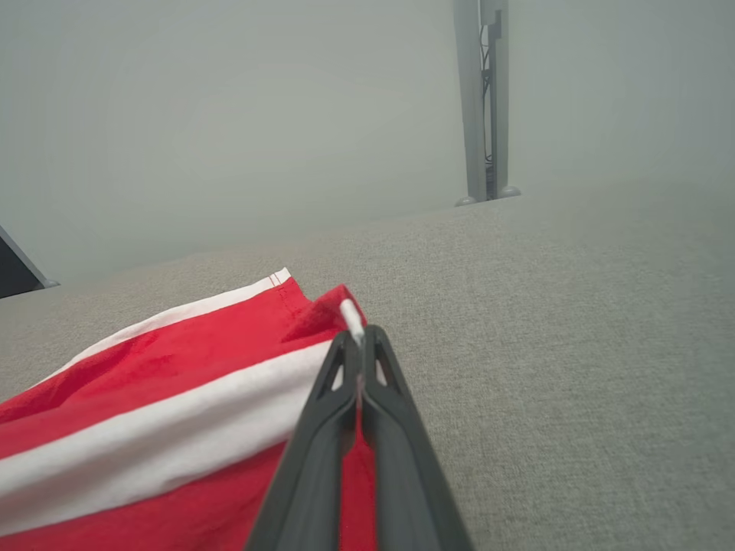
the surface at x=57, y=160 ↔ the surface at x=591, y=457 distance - 0.874 m
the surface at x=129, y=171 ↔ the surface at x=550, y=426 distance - 0.760 m
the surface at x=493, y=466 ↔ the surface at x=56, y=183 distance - 0.866 m
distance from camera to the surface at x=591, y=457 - 0.157 m
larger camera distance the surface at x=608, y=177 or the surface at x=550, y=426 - the surface at x=608, y=177
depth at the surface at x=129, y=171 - 0.671 m
